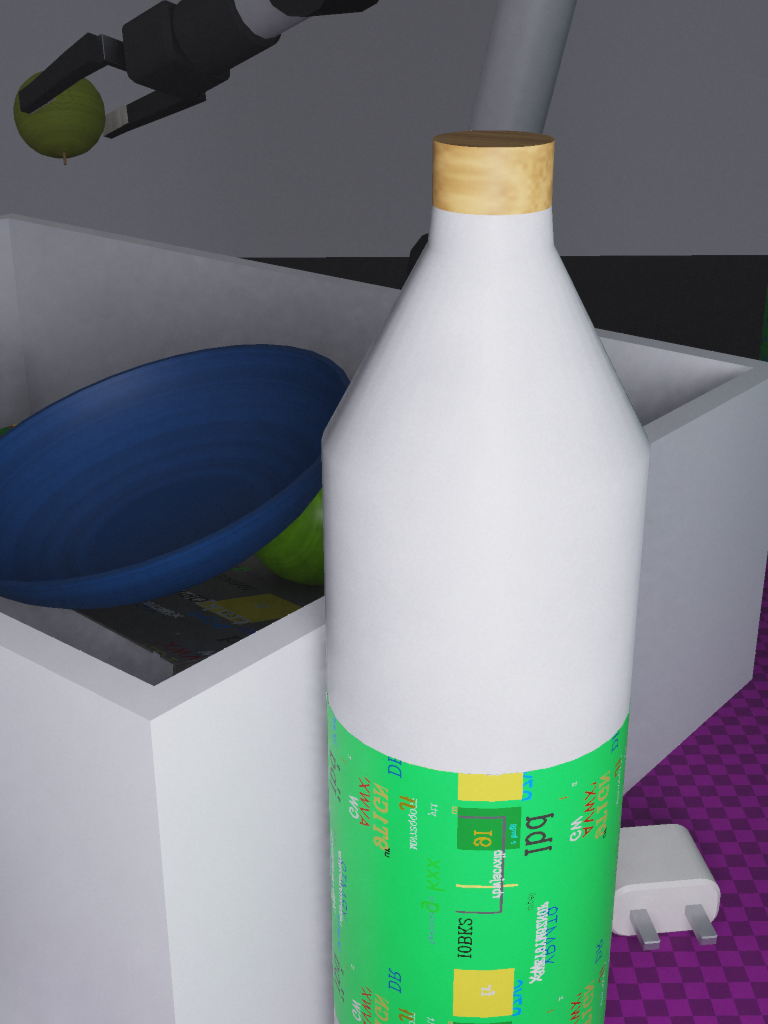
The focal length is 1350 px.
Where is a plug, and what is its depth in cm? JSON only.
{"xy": [663, 886], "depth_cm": 51.6}
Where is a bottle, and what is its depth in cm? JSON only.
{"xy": [480, 621], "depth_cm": 33.6}
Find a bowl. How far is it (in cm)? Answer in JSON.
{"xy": [162, 474], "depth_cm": 62.9}
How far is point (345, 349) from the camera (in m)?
0.80
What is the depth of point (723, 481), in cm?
60.9
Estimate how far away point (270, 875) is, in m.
0.41
